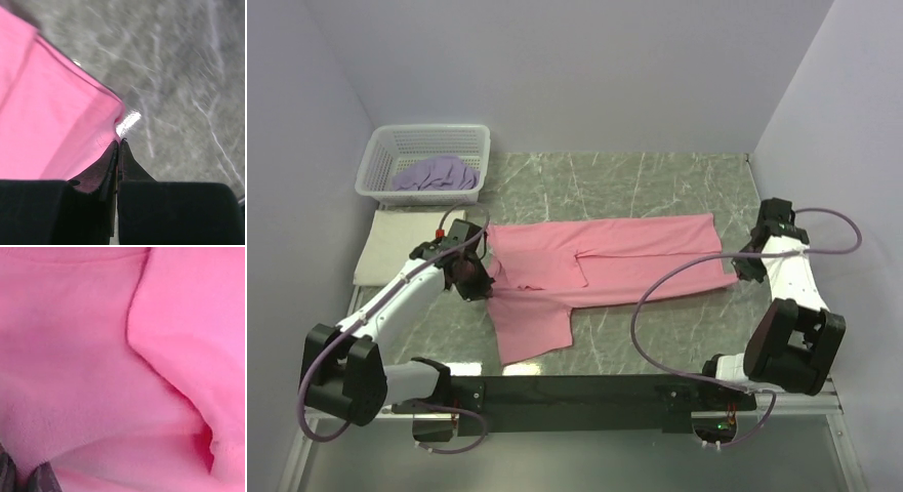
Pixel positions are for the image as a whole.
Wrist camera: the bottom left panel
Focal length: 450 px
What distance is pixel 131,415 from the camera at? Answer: about 7.7 inches
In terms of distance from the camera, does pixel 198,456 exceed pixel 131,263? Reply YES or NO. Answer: YES
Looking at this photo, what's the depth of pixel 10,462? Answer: about 5.1 inches
